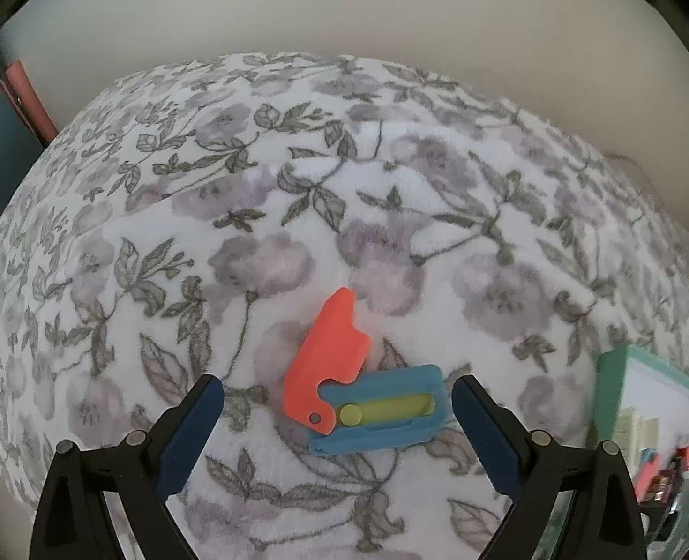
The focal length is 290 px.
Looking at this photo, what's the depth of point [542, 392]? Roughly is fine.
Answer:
around 14 centimeters
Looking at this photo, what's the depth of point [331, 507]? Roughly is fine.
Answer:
around 12 centimeters
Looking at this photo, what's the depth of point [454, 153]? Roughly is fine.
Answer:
around 22 centimeters
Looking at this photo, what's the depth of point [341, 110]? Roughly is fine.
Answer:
around 25 centimeters
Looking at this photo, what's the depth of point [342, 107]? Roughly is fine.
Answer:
around 25 centimeters
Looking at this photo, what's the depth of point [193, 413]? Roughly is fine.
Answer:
around 8 centimeters
